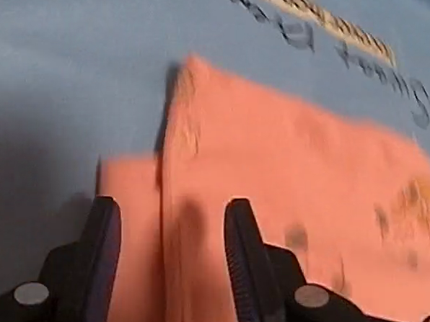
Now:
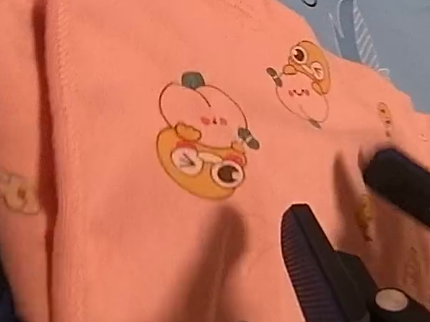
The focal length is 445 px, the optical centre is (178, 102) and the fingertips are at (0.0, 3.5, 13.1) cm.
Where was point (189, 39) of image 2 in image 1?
[298, 201]
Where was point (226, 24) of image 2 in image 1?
[337, 178]
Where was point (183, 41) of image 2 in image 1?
[292, 204]
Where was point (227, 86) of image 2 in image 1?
[332, 244]
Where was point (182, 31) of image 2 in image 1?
[291, 194]
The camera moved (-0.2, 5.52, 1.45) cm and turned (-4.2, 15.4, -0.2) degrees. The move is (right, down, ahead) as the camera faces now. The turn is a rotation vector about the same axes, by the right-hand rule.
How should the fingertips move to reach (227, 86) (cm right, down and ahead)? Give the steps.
Same point in image 1: (332, 244)
Lens distortion: too large to triangulate
Depth ≈ 16.2 cm
Right of the camera = (x - centre x) * depth / focal length = (227 - 178) * 16.2 / 445 = 1.8 cm
Down from the camera = (y - centre y) * depth / focal length = (86 - 102) * 16.2 / 445 = -0.6 cm
Offset = (right, down, depth) - fingertips = (1.8, -0.6, 16.2) - (0.0, 3.5, 13.1) = (1.8, -4.1, 3.1) cm
Is that point where the fingertips would close? no
